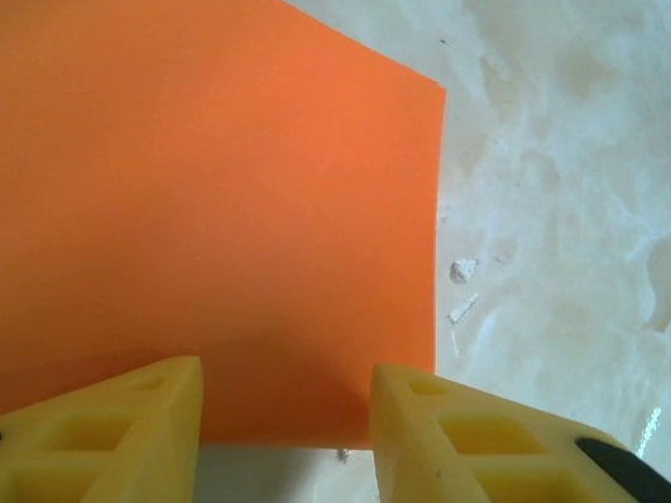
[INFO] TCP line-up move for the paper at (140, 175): Left: 3 cm and up: 4 cm
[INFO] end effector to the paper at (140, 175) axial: 2 cm
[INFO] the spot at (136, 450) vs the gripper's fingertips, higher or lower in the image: Lower
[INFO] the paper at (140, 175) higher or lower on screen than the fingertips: Higher
